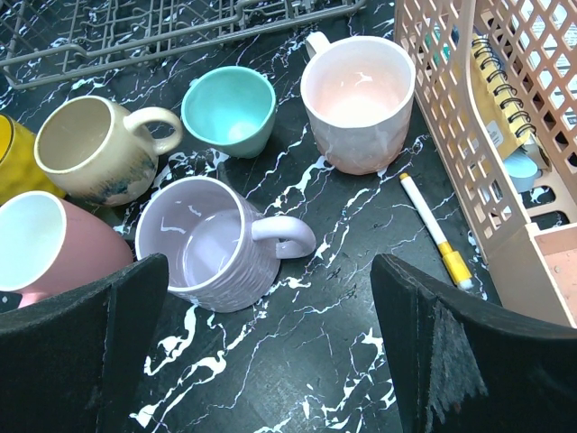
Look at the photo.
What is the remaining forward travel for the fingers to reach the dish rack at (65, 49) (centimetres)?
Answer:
The dish rack at (65, 49) is 28.2 cm ahead.
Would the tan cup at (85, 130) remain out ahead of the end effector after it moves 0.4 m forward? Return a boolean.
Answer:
False
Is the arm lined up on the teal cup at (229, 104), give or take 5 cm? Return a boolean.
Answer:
False
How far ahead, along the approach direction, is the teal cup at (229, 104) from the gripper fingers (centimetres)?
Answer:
About 24.8 cm along the axis.
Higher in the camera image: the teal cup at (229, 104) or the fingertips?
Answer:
In the camera image, the teal cup at (229, 104) appears higher than the fingertips.
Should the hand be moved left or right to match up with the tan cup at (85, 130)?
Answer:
I'm going with left.
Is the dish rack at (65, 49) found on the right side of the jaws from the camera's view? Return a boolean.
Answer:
False
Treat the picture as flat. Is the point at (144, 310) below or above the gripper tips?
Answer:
In the picture, the point at (144, 310) is below the gripper tips.
